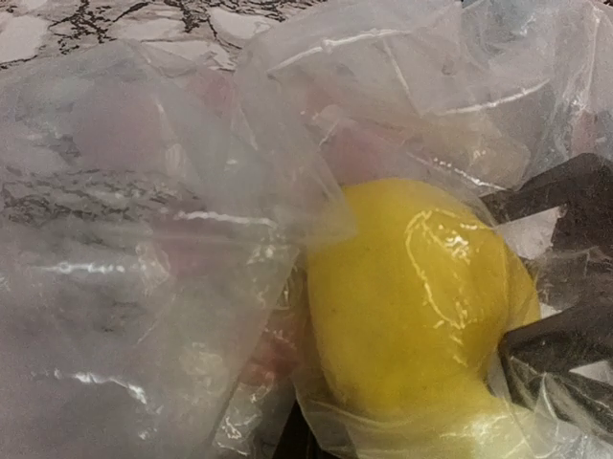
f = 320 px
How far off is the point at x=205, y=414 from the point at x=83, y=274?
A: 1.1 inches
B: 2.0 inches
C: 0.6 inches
B: 2.0 inches
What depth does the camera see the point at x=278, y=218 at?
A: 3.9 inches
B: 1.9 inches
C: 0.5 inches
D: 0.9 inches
A: 3.9 inches
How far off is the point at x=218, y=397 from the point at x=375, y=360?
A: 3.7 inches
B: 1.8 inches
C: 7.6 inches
B: 1.8 inches
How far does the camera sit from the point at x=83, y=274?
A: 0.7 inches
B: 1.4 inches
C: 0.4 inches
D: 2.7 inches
D: 2.7 inches
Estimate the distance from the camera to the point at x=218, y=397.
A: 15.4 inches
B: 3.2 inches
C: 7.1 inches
B: 3.2 inches
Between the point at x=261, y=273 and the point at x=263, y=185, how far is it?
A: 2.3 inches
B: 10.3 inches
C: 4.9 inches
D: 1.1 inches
D: 1.1 inches
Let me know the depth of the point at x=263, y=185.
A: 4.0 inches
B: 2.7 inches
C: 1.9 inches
A: 4.0 inches
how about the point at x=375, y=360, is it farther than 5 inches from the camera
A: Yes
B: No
B: No
